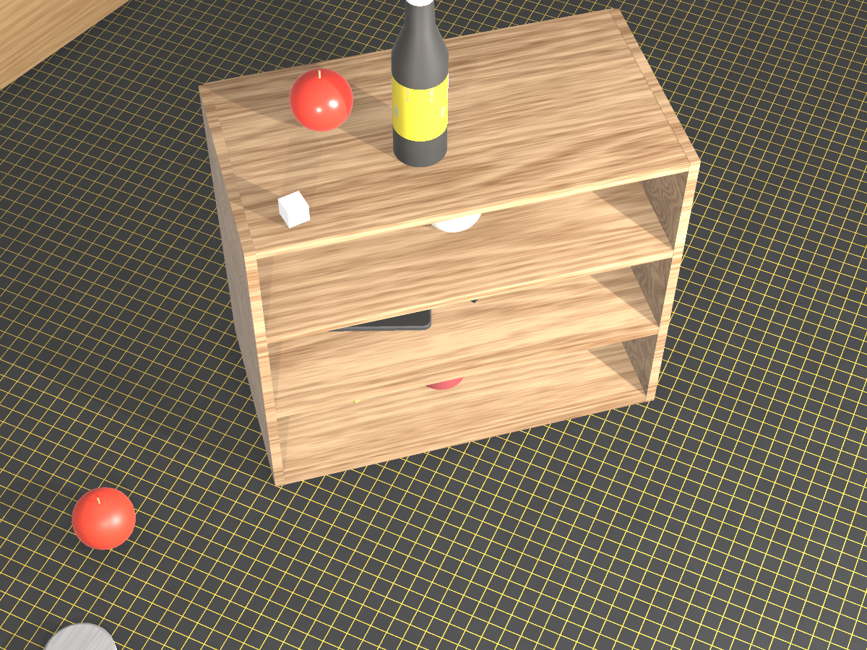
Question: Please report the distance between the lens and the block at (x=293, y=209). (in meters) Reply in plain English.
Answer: Looks like 1.66 m.

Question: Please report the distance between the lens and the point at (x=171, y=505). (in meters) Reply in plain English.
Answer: Looks like 1.98 m.

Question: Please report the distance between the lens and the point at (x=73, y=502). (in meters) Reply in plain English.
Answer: Looks like 1.99 m.

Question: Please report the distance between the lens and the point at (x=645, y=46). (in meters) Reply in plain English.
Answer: Looks like 2.52 m.

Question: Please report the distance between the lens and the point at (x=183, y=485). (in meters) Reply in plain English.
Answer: Looks like 2.00 m.

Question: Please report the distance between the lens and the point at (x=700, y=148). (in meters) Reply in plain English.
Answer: Looks like 2.38 m.

